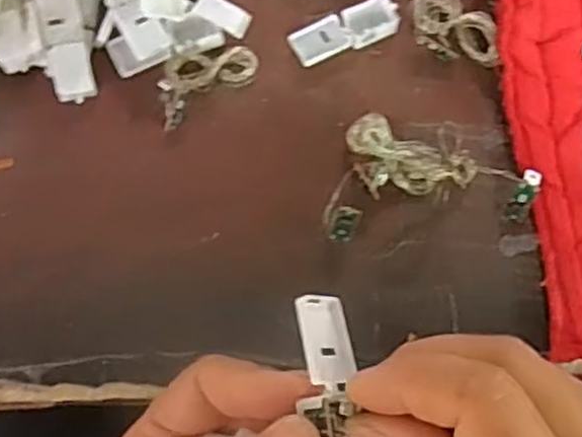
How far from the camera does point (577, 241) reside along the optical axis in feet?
1.117

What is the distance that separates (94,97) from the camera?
0.367 m

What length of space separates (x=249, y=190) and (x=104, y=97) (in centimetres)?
8.7

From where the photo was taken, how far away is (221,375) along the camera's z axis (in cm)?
23.8

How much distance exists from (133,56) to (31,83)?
5.2cm

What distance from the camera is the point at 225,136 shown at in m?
0.364

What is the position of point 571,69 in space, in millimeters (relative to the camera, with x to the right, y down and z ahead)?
(144, -76, 366)

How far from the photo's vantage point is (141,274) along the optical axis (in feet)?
1.141

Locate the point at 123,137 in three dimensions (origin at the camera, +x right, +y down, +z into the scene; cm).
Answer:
(-8.2, -4.0, 36.5)

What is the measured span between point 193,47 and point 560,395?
0.254m

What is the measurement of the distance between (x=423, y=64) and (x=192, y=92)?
0.392ft

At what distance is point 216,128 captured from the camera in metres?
0.365

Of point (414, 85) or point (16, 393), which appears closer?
point (16, 393)

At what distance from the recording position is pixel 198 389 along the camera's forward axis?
0.241m

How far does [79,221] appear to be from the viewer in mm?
357

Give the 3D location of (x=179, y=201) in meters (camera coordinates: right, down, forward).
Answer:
(-0.054, -0.008, 0.356)

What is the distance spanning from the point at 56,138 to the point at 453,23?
0.685 ft

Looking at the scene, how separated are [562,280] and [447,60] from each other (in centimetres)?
12.6

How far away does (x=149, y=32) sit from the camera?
364mm
